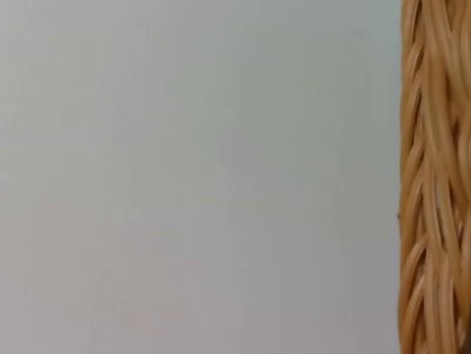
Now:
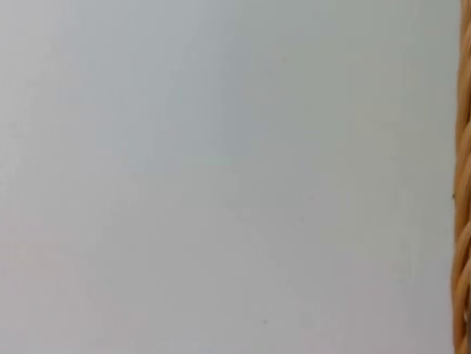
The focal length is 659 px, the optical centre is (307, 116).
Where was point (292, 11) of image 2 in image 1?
[58, 54]
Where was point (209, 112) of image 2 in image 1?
out of view
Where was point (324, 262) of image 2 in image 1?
[82, 255]
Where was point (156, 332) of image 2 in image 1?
out of view
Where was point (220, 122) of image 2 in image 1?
out of view
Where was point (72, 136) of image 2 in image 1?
out of view
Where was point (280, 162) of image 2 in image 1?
[45, 175]
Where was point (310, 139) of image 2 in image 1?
[72, 157]
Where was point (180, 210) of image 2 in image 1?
out of view
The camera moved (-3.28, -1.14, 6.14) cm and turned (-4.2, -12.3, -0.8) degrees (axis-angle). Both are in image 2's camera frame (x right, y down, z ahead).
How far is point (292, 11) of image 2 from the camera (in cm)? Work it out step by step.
In image 1: (58, 54)
Lens distortion: small
With the camera's turn undone = (58, 54) rotated by (4.2, 12.3, 0.8) degrees = (209, 7)
Shift in x = 209 - 292 = -83 px
Pixels from centre = 209 - 307 = -98 px
Depth = (focal length * move right - pixels from centre * move ahead) / shift = (659 * (-3.28) - (-98) * 6.14) / (-83) = (-2161.52 - (-601.72)) / (-83) = -1559.8 / (-83) = 18.8 cm
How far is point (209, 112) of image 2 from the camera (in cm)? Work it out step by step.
In image 1: out of view, so can't triangulate
Estimated depth ≈ 18.7 cm
